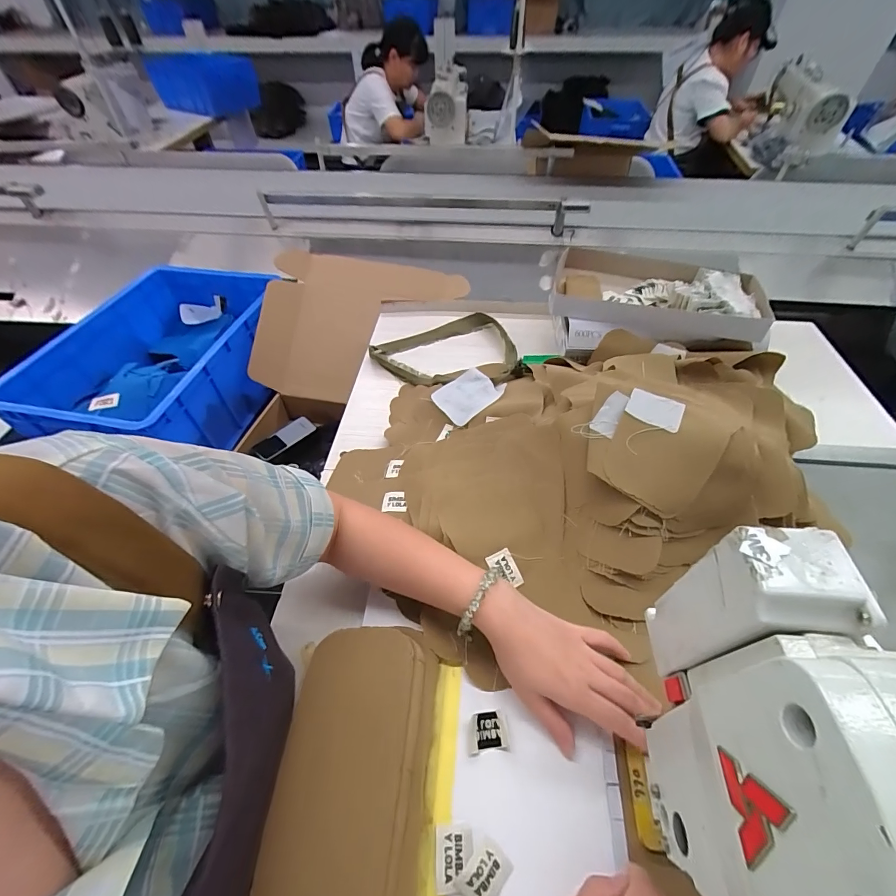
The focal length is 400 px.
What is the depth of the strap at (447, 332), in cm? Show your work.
Endpoints: (379, 366), (503, 327)
Physical size ≈ 21.9 cm
Size in the image = √((503 − 379)² + (366 − 327)²) = 130 px
Depth = focal length × physical size / size in the image = 400 × 21.9 / 130 = 67.4 cm
